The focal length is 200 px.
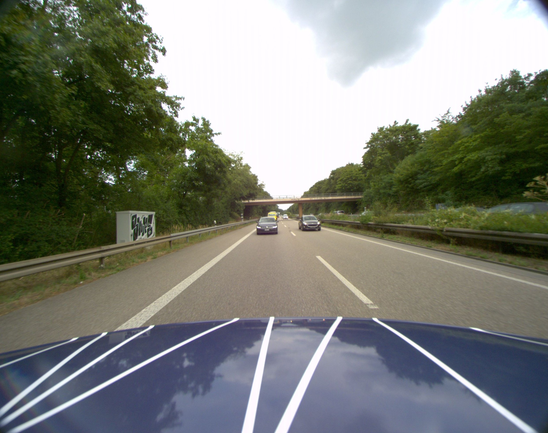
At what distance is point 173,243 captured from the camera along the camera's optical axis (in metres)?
11.5

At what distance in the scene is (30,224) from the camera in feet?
21.4

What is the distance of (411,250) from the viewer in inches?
336

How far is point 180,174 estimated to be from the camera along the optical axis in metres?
16.9

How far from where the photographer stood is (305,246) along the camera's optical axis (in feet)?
33.6

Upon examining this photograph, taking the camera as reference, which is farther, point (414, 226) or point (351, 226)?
point (351, 226)

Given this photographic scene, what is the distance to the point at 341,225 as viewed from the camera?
20.8 metres

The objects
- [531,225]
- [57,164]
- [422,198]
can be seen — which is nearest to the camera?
[531,225]

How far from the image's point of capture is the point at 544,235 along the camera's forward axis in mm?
5090

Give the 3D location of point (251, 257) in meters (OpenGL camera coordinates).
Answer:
(-0.92, -1.65, -8.07)

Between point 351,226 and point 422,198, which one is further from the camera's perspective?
point 422,198

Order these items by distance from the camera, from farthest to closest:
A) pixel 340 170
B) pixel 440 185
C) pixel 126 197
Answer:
1. pixel 340 170
2. pixel 440 185
3. pixel 126 197

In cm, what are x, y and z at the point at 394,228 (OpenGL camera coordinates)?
(674, -66, -1126)

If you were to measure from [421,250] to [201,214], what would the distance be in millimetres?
21152

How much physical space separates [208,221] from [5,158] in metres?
18.5

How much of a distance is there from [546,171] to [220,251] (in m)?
30.3

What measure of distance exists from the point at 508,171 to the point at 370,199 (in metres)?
31.9

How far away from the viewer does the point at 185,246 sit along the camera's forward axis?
37.7 feet

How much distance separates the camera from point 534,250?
204 inches

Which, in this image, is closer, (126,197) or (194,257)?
(194,257)

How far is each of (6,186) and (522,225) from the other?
16.3 metres

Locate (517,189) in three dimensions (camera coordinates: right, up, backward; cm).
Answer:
(2455, 271, -2045)

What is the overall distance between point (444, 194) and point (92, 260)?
1382 inches
